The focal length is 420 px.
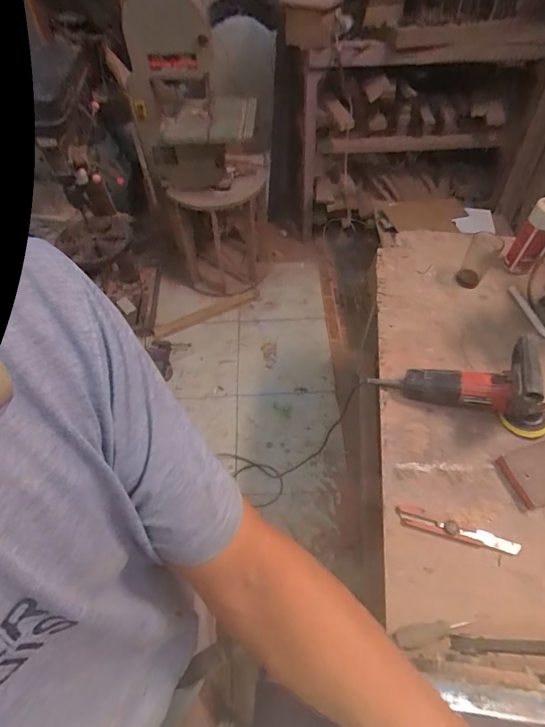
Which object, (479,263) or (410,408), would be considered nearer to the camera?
(410,408)

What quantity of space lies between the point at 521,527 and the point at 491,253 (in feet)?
2.085

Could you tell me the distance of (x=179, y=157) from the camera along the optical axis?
1.485m

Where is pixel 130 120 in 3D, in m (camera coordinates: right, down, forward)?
(-0.624, -1.070, 1.811)

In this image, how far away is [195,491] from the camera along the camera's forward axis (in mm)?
280

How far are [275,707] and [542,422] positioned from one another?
665 mm

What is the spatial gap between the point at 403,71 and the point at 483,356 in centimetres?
119.7

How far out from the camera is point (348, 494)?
1401 millimetres

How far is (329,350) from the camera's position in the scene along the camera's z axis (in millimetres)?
1795

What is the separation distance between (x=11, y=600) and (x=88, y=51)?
213.2 cm

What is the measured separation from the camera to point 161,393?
0.278 m

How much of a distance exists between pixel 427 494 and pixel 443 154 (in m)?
1.646

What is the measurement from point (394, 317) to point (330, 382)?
2.405 feet

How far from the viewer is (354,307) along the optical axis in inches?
75.29

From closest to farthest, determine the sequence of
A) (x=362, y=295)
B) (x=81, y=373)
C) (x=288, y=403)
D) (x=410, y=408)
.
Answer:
(x=81, y=373)
(x=410, y=408)
(x=288, y=403)
(x=362, y=295)

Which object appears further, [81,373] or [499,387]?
[499,387]

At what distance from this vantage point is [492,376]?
2.453 feet

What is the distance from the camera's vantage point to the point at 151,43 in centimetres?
117.7

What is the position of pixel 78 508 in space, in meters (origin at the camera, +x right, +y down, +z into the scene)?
(-0.102, 0.077, 0.223)

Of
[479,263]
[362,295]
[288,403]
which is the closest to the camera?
[479,263]

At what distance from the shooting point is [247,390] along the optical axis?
1.670m

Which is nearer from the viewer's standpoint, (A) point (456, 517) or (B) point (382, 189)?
(A) point (456, 517)

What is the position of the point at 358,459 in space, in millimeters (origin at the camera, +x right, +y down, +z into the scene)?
(295, 326, 1422)
